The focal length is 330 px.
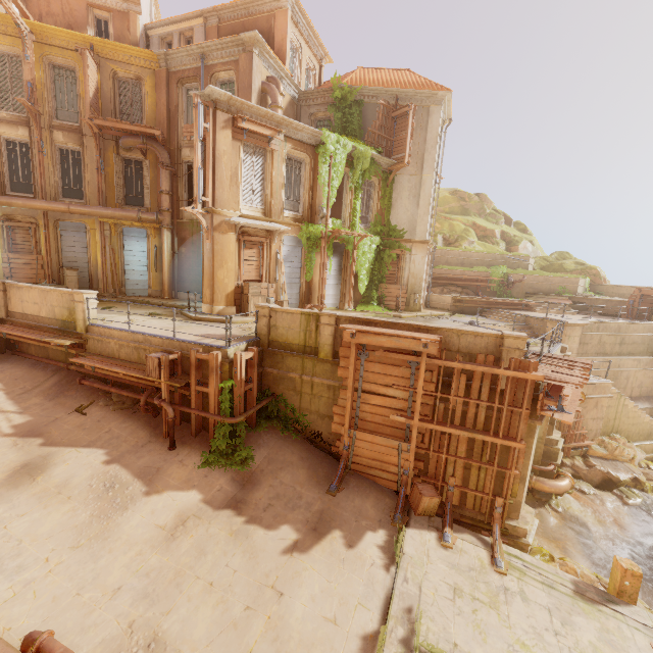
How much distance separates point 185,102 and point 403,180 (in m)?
13.1

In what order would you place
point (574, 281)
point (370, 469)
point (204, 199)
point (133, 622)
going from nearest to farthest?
point (133, 622), point (370, 469), point (204, 199), point (574, 281)

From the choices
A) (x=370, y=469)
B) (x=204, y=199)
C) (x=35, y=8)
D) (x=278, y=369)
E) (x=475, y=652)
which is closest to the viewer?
(x=475, y=652)

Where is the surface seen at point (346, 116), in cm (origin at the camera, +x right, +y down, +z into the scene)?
(118, -1246, 1941)

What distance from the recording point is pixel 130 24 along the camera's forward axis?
18.6 m

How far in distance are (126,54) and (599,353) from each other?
3087cm

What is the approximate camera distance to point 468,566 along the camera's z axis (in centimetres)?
783

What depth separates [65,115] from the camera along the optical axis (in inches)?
675

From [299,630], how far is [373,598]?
1.68 m

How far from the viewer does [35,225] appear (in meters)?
17.1

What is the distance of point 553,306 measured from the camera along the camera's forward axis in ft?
76.1

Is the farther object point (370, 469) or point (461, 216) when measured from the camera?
point (461, 216)

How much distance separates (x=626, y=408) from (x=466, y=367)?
14182 millimetres

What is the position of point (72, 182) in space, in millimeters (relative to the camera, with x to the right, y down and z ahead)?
(-13808, -7863, 17781)

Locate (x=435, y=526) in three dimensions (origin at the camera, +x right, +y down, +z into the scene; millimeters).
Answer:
(2923, 5392, 8781)

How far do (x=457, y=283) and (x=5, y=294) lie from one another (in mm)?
26135

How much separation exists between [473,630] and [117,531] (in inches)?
303

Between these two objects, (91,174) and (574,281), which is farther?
(574,281)

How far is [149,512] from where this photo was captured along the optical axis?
25.4 feet

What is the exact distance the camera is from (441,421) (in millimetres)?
9344

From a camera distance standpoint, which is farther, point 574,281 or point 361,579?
point 574,281

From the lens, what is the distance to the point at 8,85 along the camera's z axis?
16.1 metres

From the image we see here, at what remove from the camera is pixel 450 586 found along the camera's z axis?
23.7 ft
